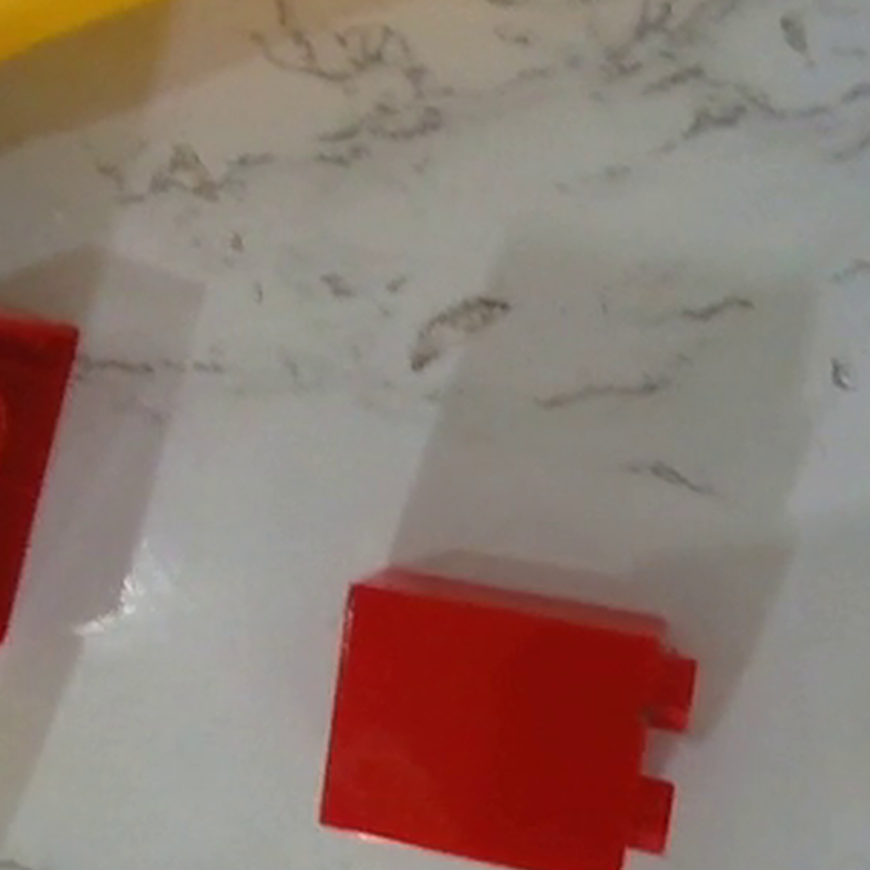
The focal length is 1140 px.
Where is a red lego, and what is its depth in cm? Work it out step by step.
Position in the image: (496, 710)
Opposite edges: (337, 697), (640, 754)
Size in pixels = √((640 - 337)² + (754 - 697)²) = 308 px
Actual size ≈ 3.7 cm
Depth = focal length × actual size / size in pixels = 1140 × 3.7 / 308 = 13.7 cm
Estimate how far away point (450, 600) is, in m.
0.136
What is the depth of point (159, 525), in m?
0.158
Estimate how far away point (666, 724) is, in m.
0.137
